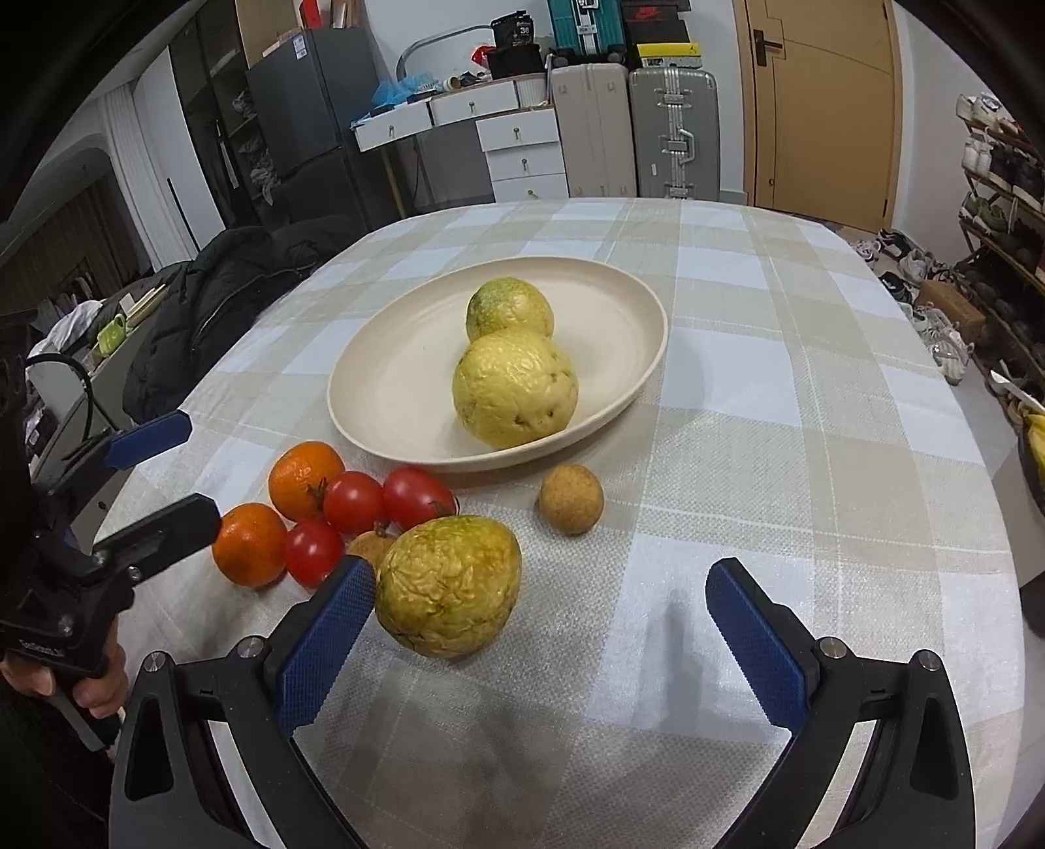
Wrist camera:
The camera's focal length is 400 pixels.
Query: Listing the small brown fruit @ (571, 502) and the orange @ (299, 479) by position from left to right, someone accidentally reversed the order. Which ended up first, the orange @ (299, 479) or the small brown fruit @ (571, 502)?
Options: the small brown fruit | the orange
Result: the small brown fruit
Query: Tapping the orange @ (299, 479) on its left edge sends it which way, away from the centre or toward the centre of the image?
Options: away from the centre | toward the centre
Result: toward the centre
